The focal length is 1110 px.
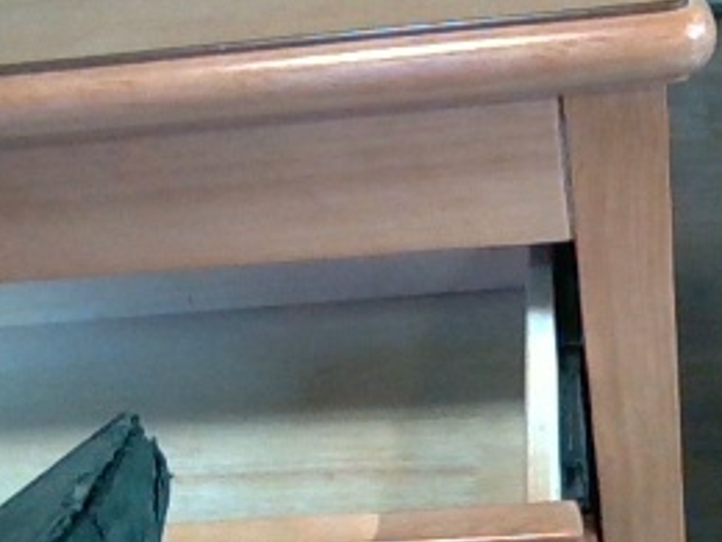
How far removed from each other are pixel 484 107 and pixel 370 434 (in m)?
0.177

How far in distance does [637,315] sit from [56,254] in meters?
0.229

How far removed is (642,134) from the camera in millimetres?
387

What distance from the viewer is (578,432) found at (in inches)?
17.23

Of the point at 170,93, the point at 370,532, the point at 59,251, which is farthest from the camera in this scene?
the point at 59,251

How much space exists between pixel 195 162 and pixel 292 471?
15.0 cm

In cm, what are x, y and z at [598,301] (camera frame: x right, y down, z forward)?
(9.3, 1.2, 42.6)

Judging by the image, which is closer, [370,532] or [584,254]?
[370,532]

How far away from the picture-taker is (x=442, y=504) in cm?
45.8

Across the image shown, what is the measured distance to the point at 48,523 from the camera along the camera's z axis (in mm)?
84

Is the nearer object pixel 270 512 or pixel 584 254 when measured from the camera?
pixel 584 254

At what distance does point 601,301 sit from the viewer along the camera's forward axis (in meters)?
0.426

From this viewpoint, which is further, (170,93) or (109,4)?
(109,4)

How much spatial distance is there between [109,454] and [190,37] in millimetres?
330

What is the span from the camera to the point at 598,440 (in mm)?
463

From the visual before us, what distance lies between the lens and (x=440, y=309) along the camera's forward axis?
22.46 inches

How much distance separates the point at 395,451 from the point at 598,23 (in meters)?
0.214

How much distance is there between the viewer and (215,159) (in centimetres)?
41.5

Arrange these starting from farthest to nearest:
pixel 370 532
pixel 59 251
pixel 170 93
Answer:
pixel 59 251 → pixel 170 93 → pixel 370 532

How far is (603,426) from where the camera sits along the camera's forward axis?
18.06 inches

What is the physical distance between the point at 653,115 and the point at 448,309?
0.209 metres

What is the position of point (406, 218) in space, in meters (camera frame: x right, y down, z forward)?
(0.018, -0.020, 0.418)

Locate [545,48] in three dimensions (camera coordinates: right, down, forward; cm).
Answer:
(6.3, -7.5, 36.6)
